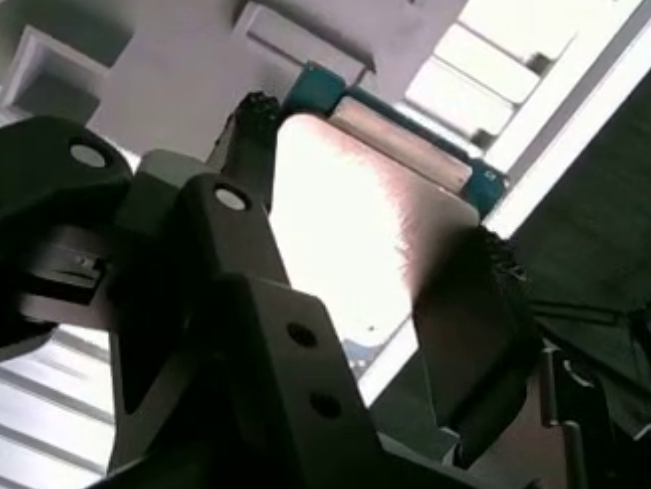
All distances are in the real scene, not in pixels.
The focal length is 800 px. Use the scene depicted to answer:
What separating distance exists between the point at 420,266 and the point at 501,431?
0.040 metres

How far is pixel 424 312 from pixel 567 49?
8.56 inches

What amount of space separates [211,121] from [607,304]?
47.73 inches

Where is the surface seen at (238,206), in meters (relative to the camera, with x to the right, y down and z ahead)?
(-0.012, -0.005, 0.109)

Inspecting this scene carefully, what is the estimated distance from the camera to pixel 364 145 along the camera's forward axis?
0.460 ft

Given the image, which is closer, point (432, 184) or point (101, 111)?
point (432, 184)

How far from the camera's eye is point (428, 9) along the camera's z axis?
1.037 feet

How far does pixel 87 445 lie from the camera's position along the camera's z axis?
44.8 cm

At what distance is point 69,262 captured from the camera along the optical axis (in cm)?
10.3

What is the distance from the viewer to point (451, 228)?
0.149m

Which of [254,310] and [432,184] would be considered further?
[432,184]

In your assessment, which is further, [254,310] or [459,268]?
[459,268]

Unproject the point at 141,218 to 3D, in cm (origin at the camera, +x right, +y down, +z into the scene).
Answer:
(-2.4, -0.3, 10.6)

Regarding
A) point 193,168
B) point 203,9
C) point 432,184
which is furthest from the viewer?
point 203,9

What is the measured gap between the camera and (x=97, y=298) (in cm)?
10.6

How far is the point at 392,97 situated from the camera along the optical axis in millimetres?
336

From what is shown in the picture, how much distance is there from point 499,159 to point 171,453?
30.3 cm

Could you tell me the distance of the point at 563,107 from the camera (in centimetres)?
34.6

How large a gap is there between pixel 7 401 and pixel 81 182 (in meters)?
0.373

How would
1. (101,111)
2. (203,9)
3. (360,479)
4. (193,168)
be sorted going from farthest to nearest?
(101,111), (203,9), (193,168), (360,479)

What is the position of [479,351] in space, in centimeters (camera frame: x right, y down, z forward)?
(2.6, 1.8, 13.4)

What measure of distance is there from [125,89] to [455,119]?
142mm

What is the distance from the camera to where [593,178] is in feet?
4.221
